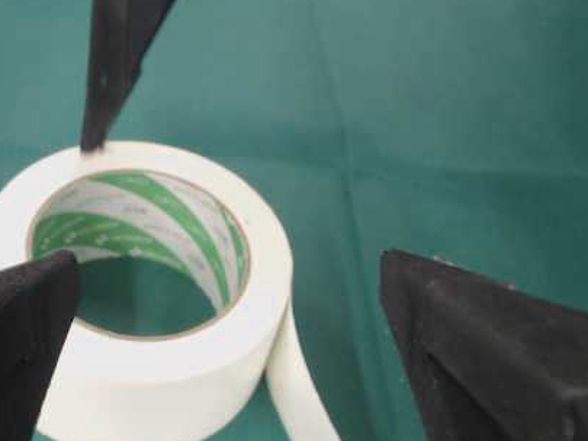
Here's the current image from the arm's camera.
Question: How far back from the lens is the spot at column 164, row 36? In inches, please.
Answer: 19.3 inches or so.

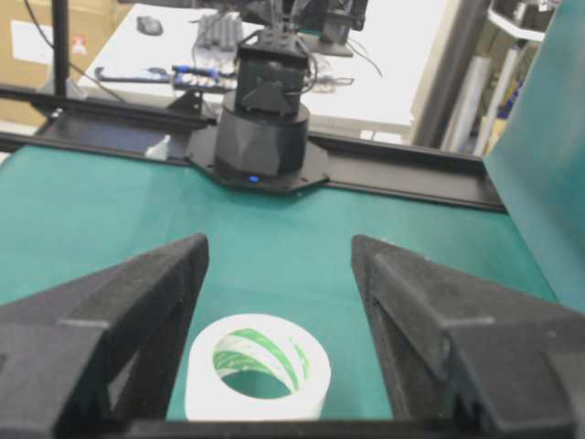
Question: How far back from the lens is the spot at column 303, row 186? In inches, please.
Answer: 30.9 inches or so.

